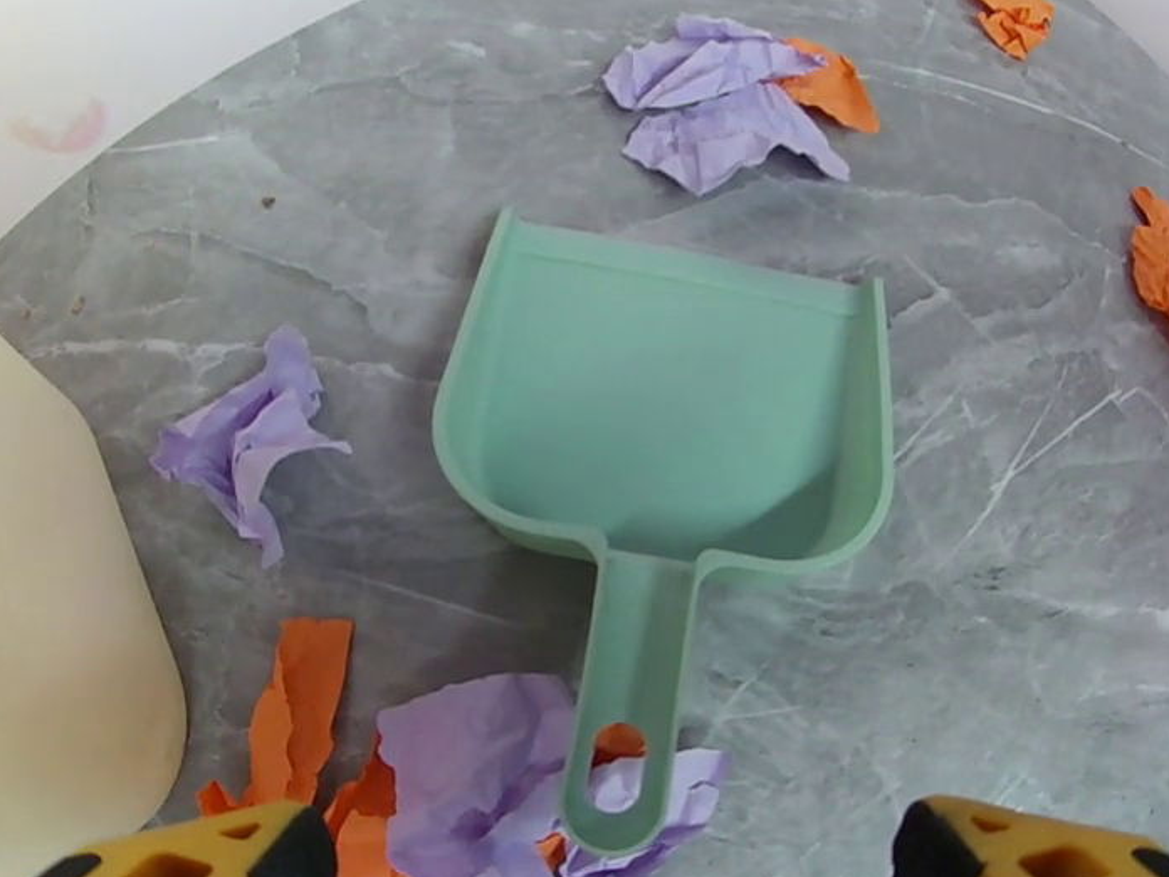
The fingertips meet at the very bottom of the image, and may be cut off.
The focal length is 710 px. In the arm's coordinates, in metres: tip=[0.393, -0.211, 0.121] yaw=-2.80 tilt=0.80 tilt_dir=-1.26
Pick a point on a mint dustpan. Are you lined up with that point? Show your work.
Mint dustpan: at (664, 415)
Going straight down, the gripper lands at: (618, 783)
Offset right in the image ≈ 0.016 m
Offset up in the image ≈ 0.116 m
Image right, in the arm's axes = (cos(yaw), sin(yaw)) = (cos(-2.80), sin(-2.80)) = (-0.942, -0.335)
Image up, in the arm's axes = (-sin(yaw), cos(yaw)) = (0.335, -0.942)
Move = offset right · image right + offset up · image up = 0.016 · (-0.942, -0.335) + 0.116 · (0.335, -0.942) = (0.024, -0.115) m
Target = tip + move = (0.393, -0.211) + (0.024, -0.115) = (0.417, -0.326) m
Distance to move = √(0.024² + (-0.115)²) = 0.117 m
Lined up (within 0.02 m)? 0.117 ≥ 0.02, so no
